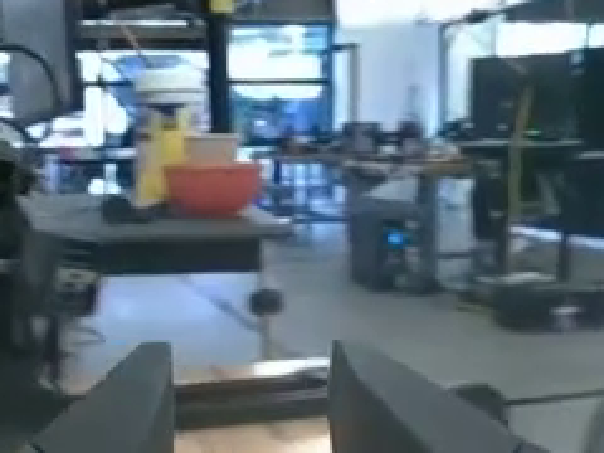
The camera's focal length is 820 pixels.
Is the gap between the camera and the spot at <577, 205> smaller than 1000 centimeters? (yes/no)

Yes

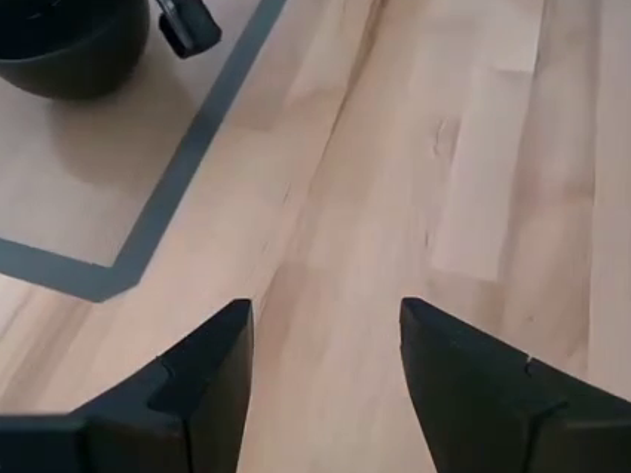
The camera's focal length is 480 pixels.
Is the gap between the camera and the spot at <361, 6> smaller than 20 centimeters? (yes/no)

No

